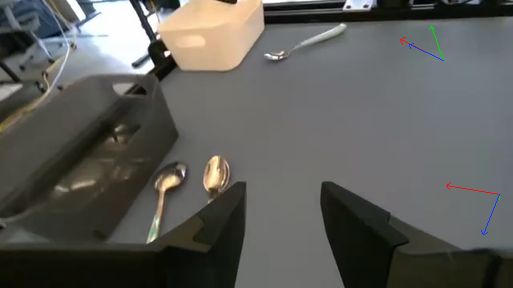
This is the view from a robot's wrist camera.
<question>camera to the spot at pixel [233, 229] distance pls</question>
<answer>78 mm</answer>
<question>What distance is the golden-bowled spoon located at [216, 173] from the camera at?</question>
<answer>269 mm</answer>
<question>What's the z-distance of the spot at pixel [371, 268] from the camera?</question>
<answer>67 mm</answer>
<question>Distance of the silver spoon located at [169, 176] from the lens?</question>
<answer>286 mm</answer>
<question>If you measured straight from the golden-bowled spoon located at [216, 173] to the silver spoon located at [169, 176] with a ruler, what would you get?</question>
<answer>56 mm</answer>
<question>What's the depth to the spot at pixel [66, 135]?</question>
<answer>331 mm</answer>
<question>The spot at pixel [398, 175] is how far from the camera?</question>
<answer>240 mm</answer>
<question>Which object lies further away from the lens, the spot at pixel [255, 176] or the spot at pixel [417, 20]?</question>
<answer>The spot at pixel [417, 20]</answer>
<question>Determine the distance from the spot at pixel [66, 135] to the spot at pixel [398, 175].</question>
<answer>391 mm</answer>
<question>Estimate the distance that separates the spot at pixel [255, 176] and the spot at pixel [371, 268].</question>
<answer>206 mm</answer>
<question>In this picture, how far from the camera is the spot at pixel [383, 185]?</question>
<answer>235 mm</answer>
